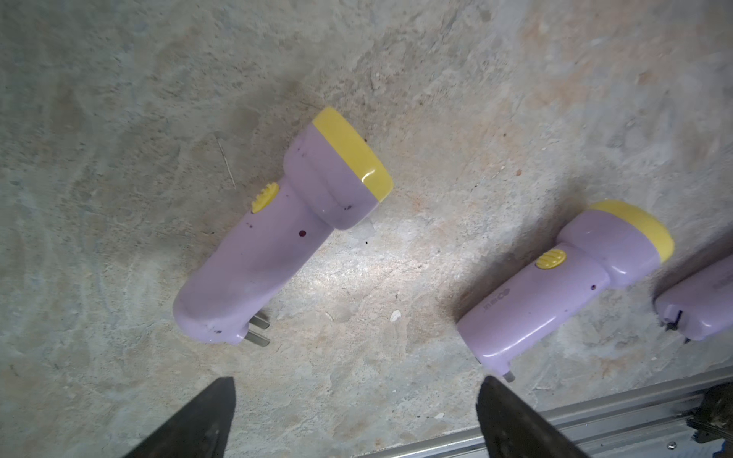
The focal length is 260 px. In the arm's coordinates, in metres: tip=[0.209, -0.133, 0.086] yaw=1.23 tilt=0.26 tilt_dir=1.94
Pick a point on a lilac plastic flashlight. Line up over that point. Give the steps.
Lilac plastic flashlight: pixel (614, 244)
Where the gripper would land: (334, 288)
Error right in the picture ≈ 0.157 m
Error up in the picture ≈ 0.030 m
Picture right, in the arm's axes = (cos(yaw), sin(yaw)) = (cos(1.23), sin(1.23)) = (0.334, 0.942)
Picture up, in the arm's axes = (-sin(yaw), cos(yaw)) = (-0.942, 0.334)
Move = error right × picture right + error up × picture up = 0.157 × (0.334, 0.942) + 0.030 × (-0.942, 0.334) = (0.024, 0.158) m
New position = tip + move = (0.209, -0.133) + (0.024, 0.158) = (0.233, 0.025) m
Length of the move = √(0.024² + 0.158²) = 0.160 m
Already lined up (within 0.02 m)? 0.160 ≥ 0.02, so no
